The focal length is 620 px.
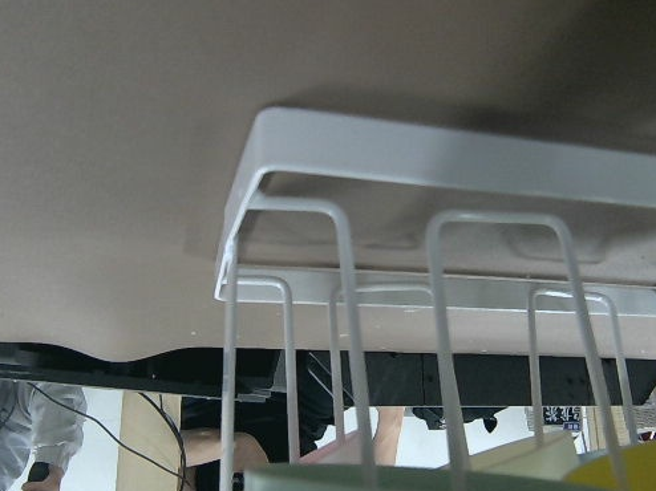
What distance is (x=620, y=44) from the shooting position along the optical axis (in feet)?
0.366

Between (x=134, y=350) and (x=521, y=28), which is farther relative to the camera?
(x=134, y=350)

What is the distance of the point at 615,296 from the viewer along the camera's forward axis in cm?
28.5

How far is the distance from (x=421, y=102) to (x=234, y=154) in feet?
0.162

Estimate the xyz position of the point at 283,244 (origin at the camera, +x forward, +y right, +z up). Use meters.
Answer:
(0.224, -0.016, 0.000)

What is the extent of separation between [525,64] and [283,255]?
5.38 inches

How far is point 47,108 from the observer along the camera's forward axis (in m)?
0.134

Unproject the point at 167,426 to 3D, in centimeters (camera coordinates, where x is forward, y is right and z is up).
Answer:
(103.2, -26.7, -30.3)

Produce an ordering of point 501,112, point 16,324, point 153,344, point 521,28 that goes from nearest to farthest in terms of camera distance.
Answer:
point 521,28 < point 501,112 < point 16,324 < point 153,344

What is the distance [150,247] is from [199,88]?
114 millimetres

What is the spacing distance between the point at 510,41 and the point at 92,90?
0.267 feet

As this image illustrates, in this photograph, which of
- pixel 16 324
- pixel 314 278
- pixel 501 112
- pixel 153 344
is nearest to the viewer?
pixel 501 112

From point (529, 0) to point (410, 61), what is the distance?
0.024 metres

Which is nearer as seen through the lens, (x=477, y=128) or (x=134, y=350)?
(x=477, y=128)

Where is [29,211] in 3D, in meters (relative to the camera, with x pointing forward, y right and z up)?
(0.193, -0.091, 0.010)

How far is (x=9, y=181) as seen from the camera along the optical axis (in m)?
0.170

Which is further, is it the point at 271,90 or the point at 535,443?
the point at 535,443

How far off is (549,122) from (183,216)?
0.373 feet

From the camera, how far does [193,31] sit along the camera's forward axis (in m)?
0.109

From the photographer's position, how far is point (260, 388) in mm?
544

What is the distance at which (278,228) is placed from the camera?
0.208 m

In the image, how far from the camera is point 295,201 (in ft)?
0.507

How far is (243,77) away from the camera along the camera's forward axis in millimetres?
122
